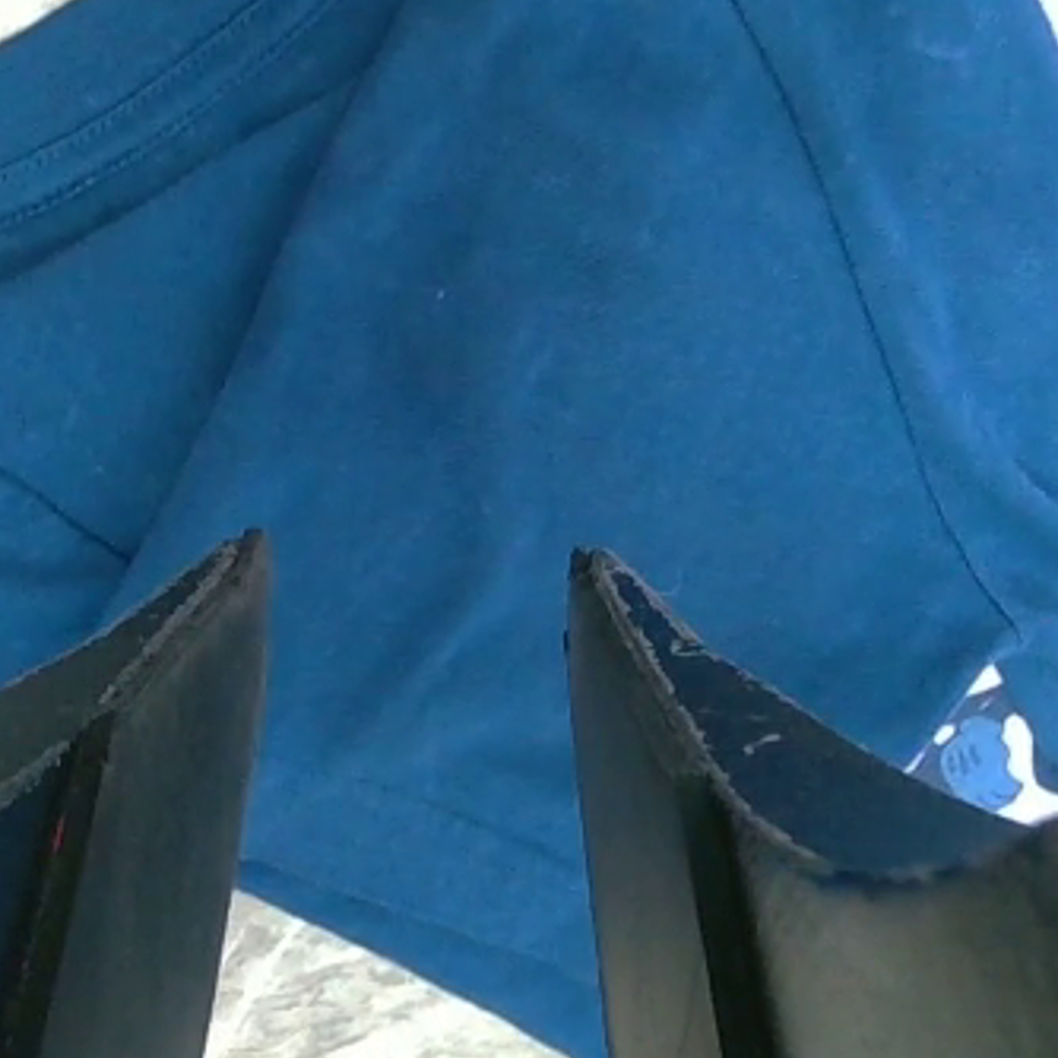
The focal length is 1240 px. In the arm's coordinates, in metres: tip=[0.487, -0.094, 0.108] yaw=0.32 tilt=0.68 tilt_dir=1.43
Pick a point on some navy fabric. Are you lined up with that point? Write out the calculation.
Navy fabric: pixel (578, 153)
Where the gripper would land if lowered straight down: (282, 400)
Error right in the picture ~ 0.056 m
Error up in the picture ~ 0.042 m
Picture right, in the arm's axes = (cos(yaw), sin(yaw)) = (cos(0.32), sin(0.32)) = (0.949, 0.315)
Picture up, in the arm's axes = (-sin(yaw), cos(yaw)) = (-0.315, 0.949)
Move = error right * picture right + error up * picture up = 0.056 * (0.949, 0.315) + 0.042 * (-0.315, 0.949) = (0.040, 0.057) m
Target = tip + move = (0.487, -0.094) + (0.040, 0.057) = (0.527, -0.037) m
Distance to move = sqrt(0.040**2 + 0.057**2) = 0.070 m
Lined up (within 0.02 m)? 0.070 >= 0.02, so no
